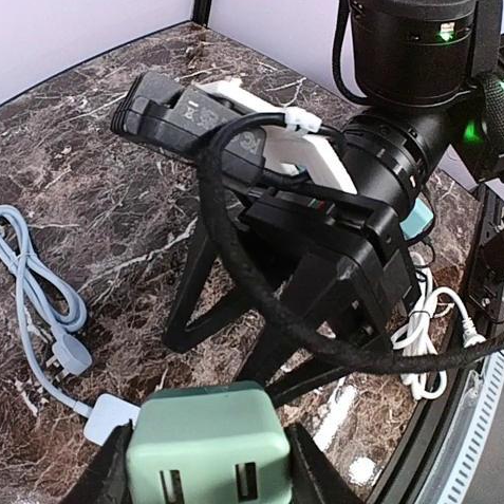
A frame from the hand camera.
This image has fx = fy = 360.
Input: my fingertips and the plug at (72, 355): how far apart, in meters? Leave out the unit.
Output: 0.226
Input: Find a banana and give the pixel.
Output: No banana visible.
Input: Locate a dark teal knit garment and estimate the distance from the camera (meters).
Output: Not in view.
